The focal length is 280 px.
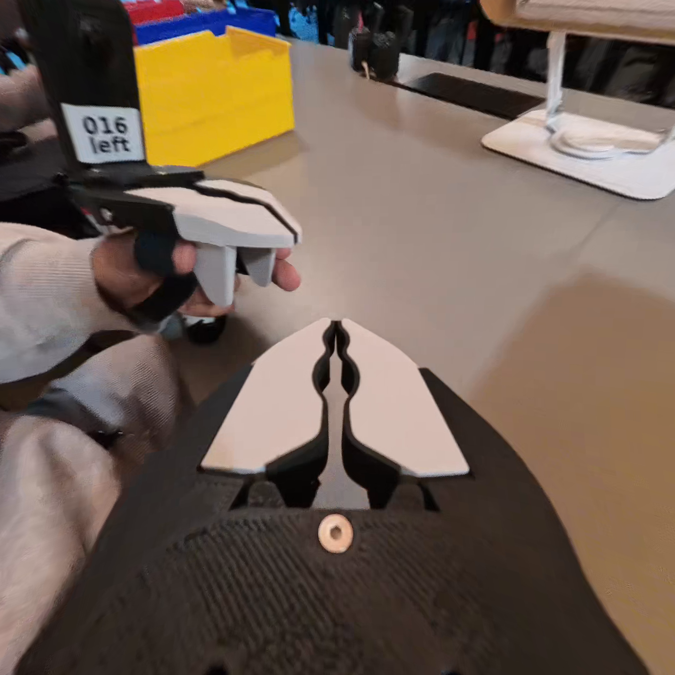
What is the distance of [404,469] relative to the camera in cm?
6.5

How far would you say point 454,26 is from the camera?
5.314ft

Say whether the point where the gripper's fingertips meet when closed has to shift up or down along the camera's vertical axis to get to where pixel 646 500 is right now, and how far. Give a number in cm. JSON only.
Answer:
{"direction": "down", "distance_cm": 9.8}

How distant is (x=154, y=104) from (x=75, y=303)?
0.981ft

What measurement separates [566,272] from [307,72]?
76.7cm

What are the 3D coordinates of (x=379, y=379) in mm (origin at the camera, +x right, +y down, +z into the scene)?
(14, 14, 92)

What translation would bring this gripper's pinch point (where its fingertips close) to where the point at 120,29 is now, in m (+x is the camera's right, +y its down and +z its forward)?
(-0.116, -0.158, 0.006)

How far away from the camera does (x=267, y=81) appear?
404 mm

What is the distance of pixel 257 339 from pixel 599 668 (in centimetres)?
23.5

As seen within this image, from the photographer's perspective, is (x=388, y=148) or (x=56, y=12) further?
(x=388, y=148)

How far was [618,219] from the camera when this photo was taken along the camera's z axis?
29.7 cm

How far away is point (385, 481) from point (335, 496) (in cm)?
12.0

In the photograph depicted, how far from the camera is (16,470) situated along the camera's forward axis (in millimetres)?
189

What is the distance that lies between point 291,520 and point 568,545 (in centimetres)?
5.2

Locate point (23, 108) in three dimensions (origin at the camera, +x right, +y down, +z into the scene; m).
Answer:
(-0.726, -0.530, 0.655)

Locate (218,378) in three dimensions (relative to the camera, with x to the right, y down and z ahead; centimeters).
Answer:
(-9.5, 3.3, 22.6)

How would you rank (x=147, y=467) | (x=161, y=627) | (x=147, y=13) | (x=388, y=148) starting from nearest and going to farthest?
(x=161, y=627) < (x=147, y=467) < (x=388, y=148) < (x=147, y=13)

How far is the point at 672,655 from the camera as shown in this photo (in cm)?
12.6

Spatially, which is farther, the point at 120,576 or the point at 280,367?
the point at 280,367

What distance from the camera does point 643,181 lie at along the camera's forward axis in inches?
12.74

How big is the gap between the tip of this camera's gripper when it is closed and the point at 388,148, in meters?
0.40

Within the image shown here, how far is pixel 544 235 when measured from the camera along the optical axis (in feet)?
0.95

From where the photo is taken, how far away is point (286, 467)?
6.7 cm

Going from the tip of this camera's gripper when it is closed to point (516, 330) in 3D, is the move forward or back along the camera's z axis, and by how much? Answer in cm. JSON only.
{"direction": "forward", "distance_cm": 8.4}

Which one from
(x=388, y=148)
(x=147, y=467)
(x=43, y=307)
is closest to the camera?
(x=147, y=467)

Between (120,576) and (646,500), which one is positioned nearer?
(120,576)

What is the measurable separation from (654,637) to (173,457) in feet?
0.73
